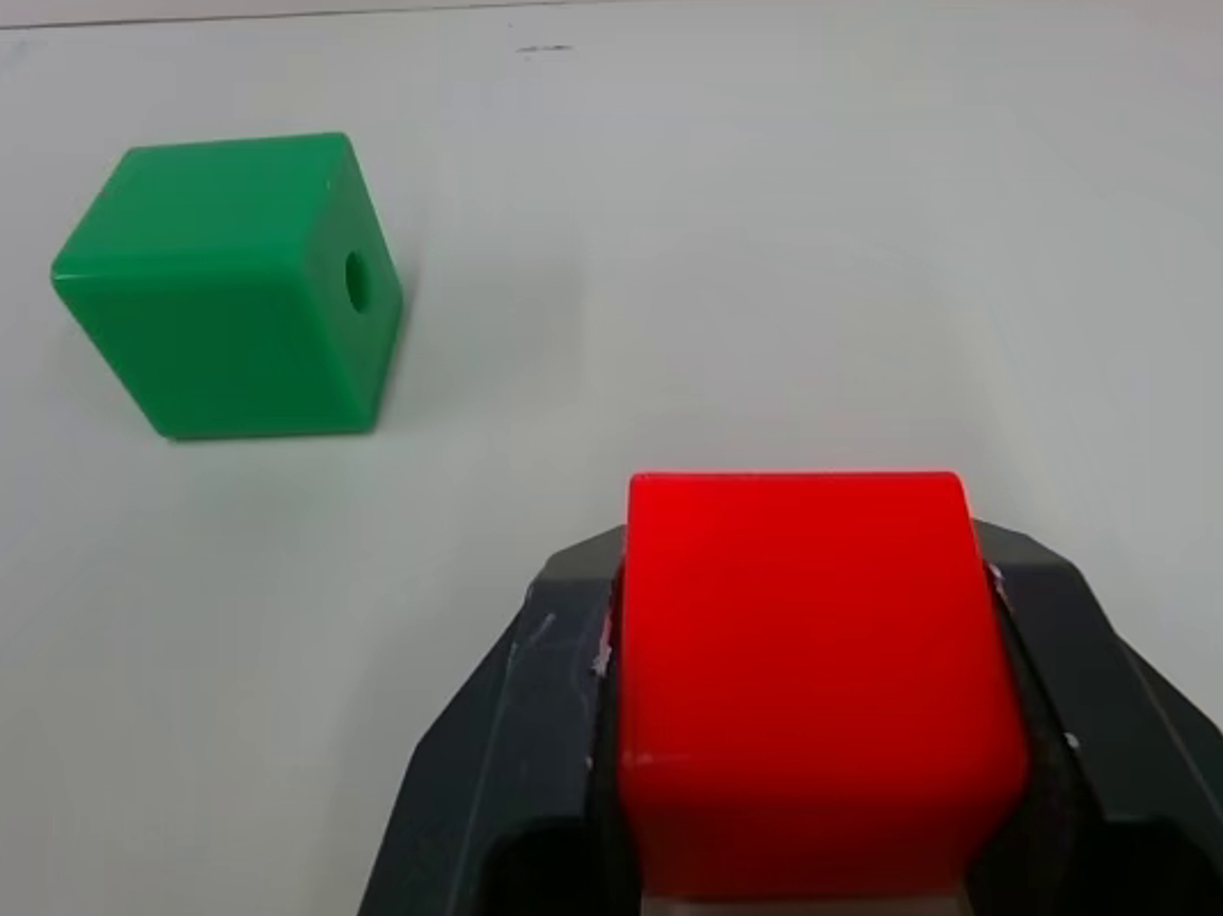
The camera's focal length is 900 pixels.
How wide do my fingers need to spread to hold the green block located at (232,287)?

1.8 in

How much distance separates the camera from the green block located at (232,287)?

4.2 in

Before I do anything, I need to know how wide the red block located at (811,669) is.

1.1 in

